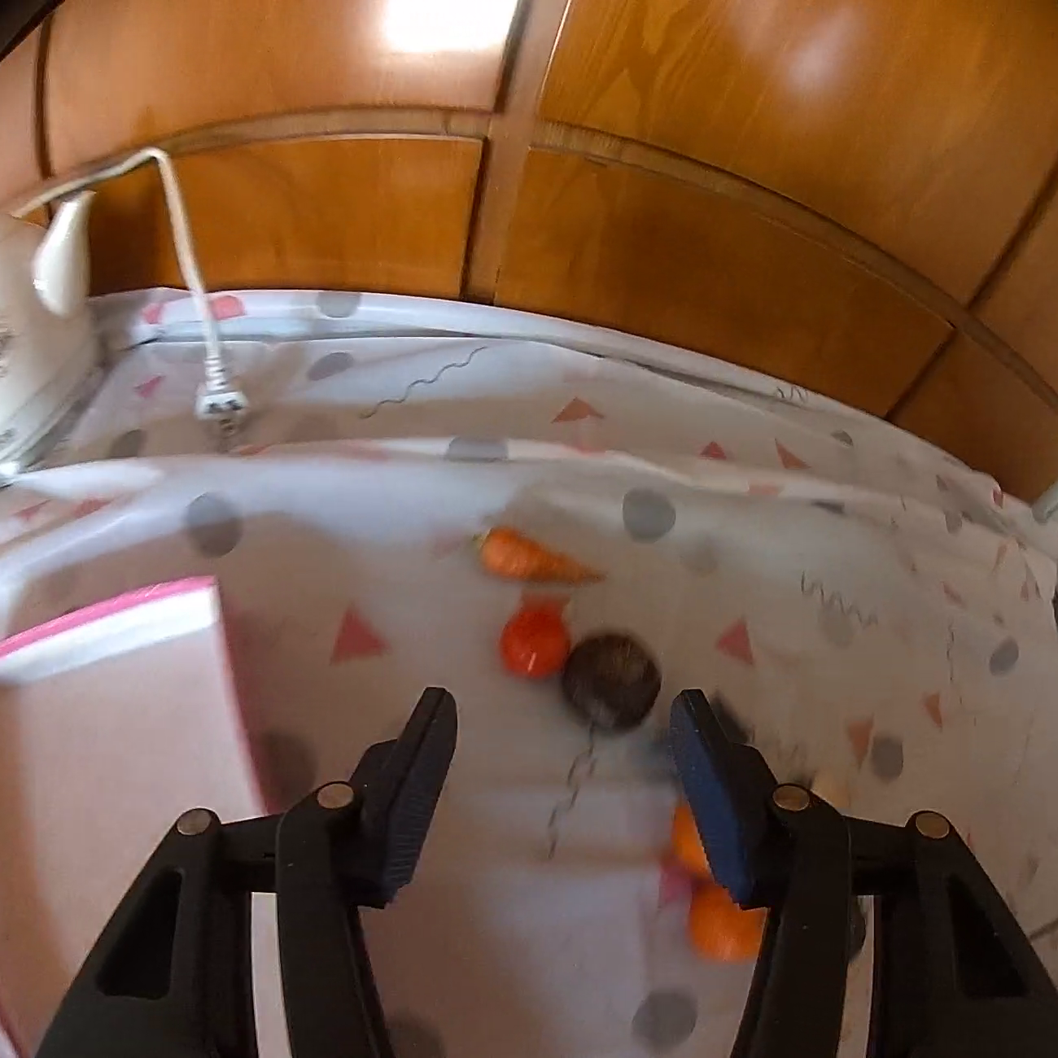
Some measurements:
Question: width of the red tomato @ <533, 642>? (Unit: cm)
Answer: approximately 2.8 centimeters

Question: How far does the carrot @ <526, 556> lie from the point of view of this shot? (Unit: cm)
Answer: approximately 22.6 centimeters

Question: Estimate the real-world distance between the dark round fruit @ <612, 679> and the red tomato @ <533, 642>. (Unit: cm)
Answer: approximately 3.5 centimeters

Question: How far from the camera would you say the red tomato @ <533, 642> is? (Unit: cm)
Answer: approximately 20.0 centimeters

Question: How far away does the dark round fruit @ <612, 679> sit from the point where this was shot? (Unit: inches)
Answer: approximately 7.8 inches

